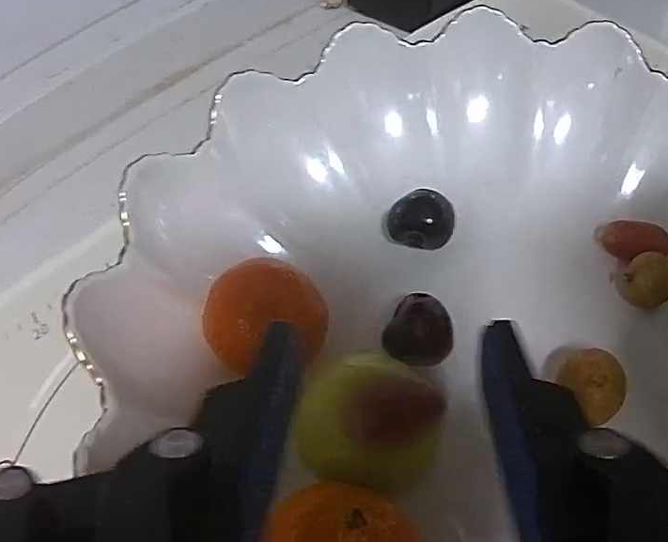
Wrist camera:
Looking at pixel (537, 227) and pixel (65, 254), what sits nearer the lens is pixel (537, 227).
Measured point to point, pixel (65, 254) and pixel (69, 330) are 14.0 cm apart.
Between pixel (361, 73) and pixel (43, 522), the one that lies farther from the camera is pixel (361, 73).
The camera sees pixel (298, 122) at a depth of 25.7 cm.
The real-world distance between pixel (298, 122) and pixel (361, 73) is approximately 3.8 cm.
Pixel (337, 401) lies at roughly 17.2 cm from the camera.
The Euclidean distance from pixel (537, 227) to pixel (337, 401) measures 13.6 cm.
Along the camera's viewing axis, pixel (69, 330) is 17.7 cm out.
